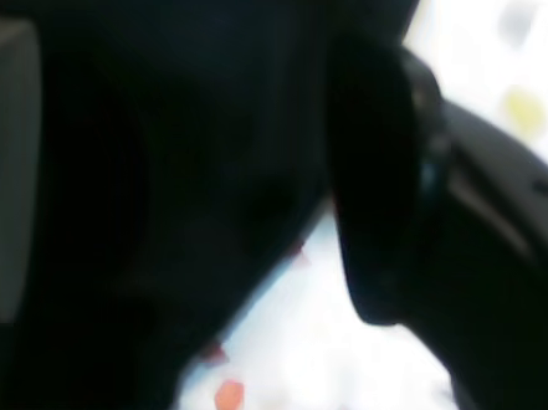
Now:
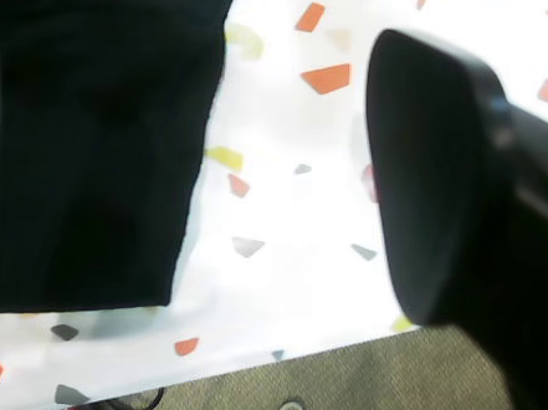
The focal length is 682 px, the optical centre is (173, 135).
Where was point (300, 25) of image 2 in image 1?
out of view
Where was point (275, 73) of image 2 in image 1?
out of view
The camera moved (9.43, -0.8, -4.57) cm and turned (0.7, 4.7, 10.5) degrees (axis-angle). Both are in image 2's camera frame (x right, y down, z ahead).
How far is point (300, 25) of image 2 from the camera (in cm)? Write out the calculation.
Same point in image 1: out of view, so can't triangulate
Depth: about 19.7 cm
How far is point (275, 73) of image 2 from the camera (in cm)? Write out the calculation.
Same point in image 1: out of view, so can't triangulate
Depth: about 19.9 cm
